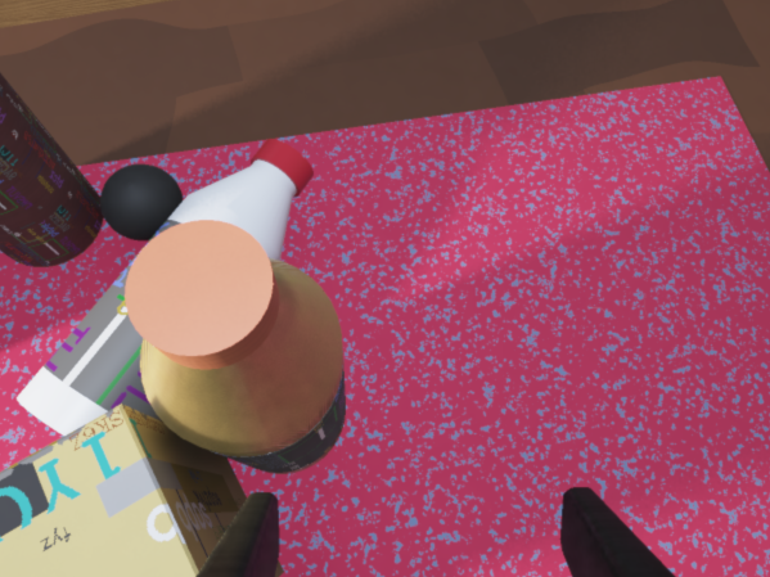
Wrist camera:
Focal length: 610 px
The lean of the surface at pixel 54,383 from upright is 70°.
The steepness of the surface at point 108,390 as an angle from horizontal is 23°.
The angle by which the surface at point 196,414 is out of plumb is 24°.
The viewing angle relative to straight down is 19°.
